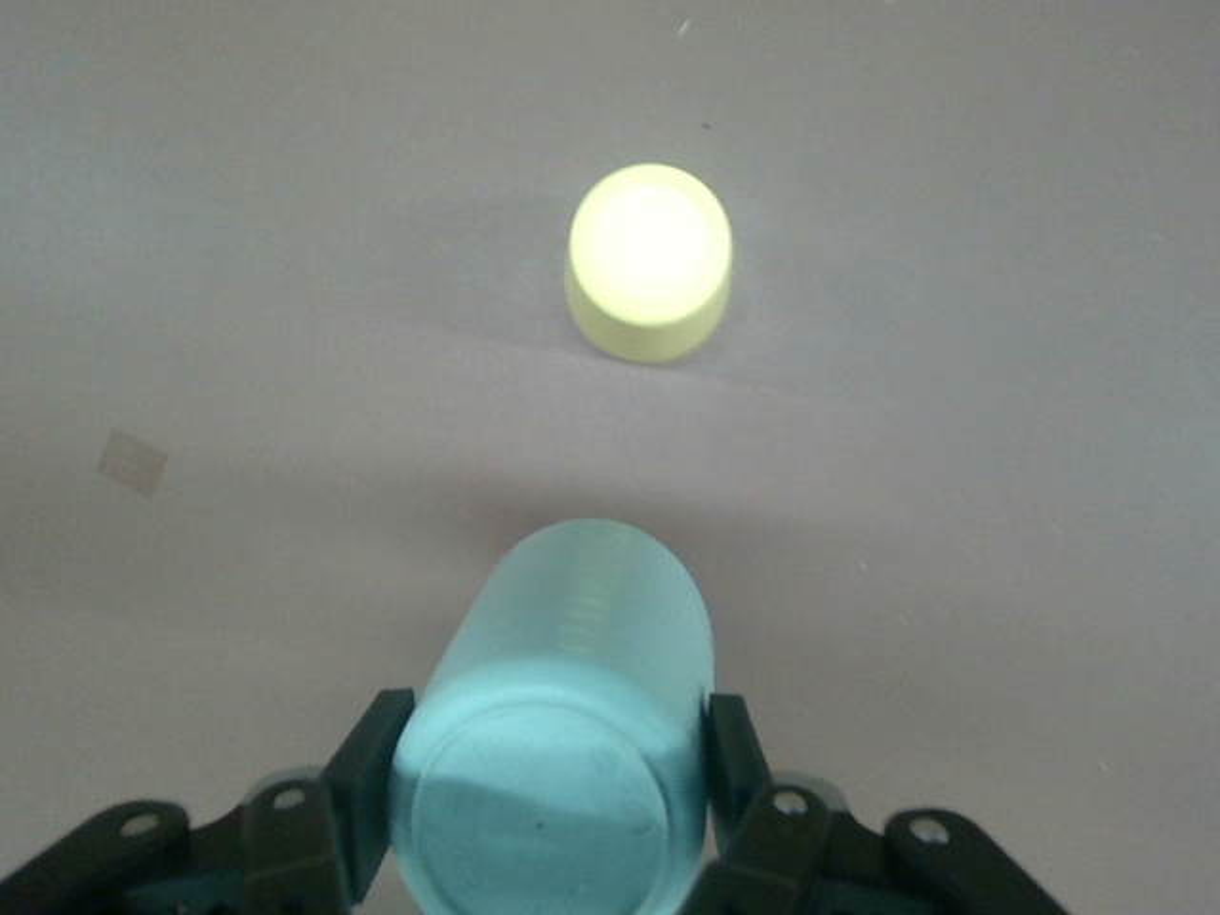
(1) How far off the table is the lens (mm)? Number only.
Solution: 344
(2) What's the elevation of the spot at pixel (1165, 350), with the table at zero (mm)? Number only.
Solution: 0
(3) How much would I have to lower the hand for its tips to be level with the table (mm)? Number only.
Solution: 186
